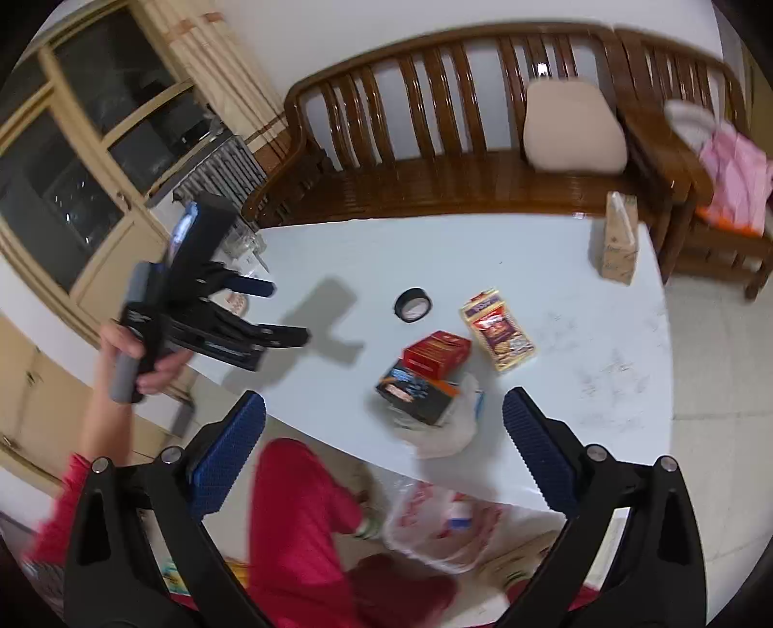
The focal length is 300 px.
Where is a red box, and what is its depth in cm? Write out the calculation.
Position in the image: (437, 354)
Endpoints: (414, 343), (460, 365)
Size in pixels = sqrt((460 - 414)^2 + (365 - 343)^2) = 51 px
Actual size ≈ 6.5 cm
Depth = focal length * actual size / size in pixels = 300 * 6.5 / 51 = 38.2 cm
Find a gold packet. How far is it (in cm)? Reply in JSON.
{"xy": [498, 329], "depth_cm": 38.0}
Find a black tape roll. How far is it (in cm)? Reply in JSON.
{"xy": [413, 305], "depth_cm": 44.2}
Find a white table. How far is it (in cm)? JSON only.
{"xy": [556, 271], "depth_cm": 41.6}
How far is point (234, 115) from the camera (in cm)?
110.3
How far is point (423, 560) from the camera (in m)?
0.453
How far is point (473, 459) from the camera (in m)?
0.314
